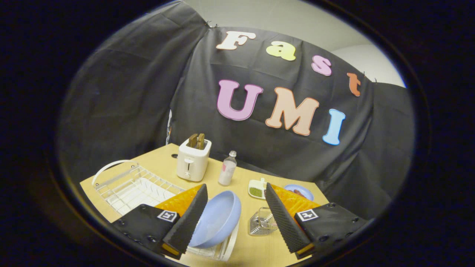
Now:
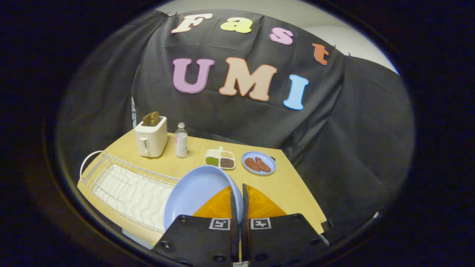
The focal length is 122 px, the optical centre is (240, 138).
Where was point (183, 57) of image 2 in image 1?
[230, 79]
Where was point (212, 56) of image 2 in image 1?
[260, 83]
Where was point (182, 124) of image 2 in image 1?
[233, 153]
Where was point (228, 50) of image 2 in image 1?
[275, 78]
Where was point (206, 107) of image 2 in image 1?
[249, 136]
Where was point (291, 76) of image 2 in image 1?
[330, 110]
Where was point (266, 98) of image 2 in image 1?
[308, 132]
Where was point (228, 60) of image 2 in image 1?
[276, 90]
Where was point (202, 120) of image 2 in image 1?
[243, 148]
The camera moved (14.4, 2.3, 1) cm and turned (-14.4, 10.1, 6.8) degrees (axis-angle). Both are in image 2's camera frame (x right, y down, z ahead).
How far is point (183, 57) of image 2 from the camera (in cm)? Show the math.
Match in image 1: (230, 79)
Lens distortion: too large to triangulate
Estimated depth ≈ 61.2 cm
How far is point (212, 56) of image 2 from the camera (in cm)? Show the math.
Match in image 1: (260, 83)
Lens distortion: too large to triangulate
Estimated depth ≈ 63.6 cm
